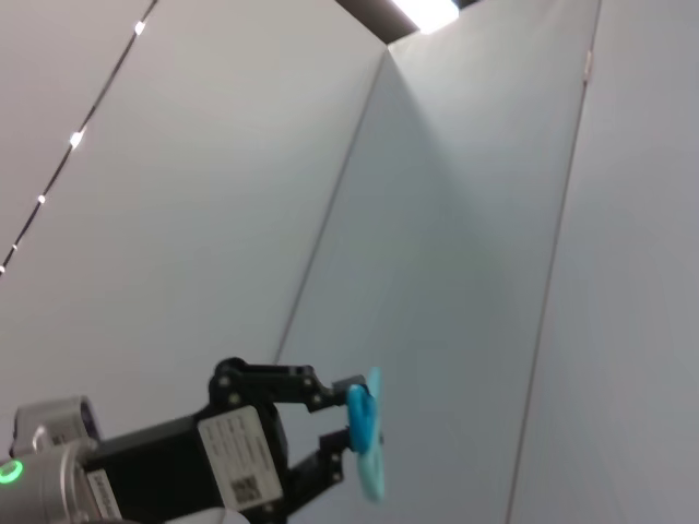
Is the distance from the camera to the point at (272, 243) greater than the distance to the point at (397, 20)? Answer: No.
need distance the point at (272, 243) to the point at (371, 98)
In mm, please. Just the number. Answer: 320
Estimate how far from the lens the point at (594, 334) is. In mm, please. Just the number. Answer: 572
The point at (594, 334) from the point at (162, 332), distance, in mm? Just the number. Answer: 520
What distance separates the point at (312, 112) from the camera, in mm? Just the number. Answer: 1021
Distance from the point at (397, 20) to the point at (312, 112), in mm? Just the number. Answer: 1842
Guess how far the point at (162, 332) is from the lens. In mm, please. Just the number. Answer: 834
